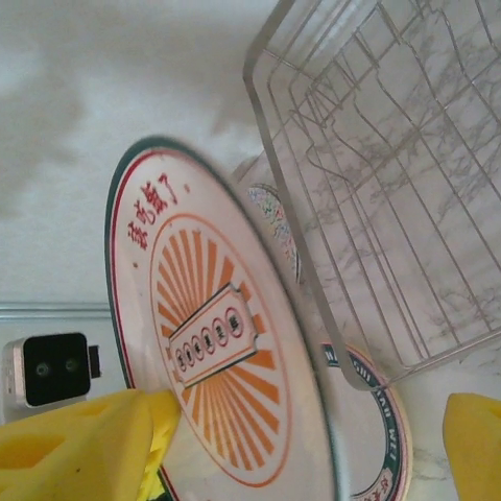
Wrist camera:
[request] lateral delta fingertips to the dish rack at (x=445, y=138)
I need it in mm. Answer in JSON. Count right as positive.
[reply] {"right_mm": 142}
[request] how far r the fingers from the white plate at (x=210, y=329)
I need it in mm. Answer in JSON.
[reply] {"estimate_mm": 75}
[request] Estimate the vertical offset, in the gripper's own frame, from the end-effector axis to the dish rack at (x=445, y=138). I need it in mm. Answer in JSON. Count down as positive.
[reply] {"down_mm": -8}
